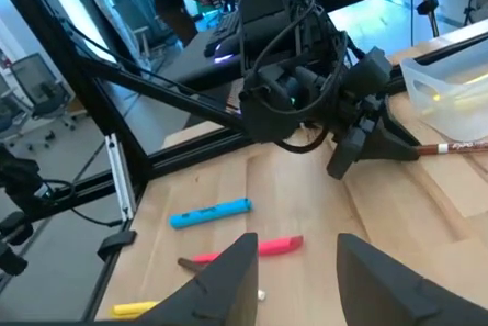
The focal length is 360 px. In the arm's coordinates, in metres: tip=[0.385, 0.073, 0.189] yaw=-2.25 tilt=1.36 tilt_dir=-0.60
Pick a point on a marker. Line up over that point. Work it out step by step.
Marker: pixel (462, 147)
Spot straight below the gripper: below the image
Offset right in the image ≈ 0.168 m
Offset up in the image ≈ 0.295 m
Image right, in the arm's axes = (cos(yaw), sin(yaw)) = (cos(-2.25), sin(-2.25)) = (-0.628, -0.778)
Image up, in the arm's axes = (-sin(yaw), cos(yaw)) = (0.778, -0.628)
Move = offset right · image right + offset up · image up = 0.168 · (-0.628, -0.778) + 0.295 · (0.778, -0.628) = (0.124, -0.316) m
Target = tip + move = (0.385, 0.073) + (0.124, -0.316) = (0.509, -0.243) m
Length of the move = √(0.124² + (-0.316)²) = 0.339 m
Already lined up (within 0.02 m)? 0.339 ≥ 0.02, so no
